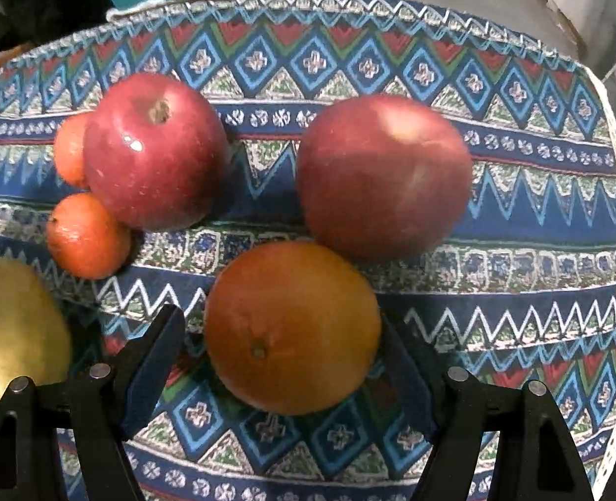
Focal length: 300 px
Prompt: Where in the image can you see the large orange?
Response: (293, 328)

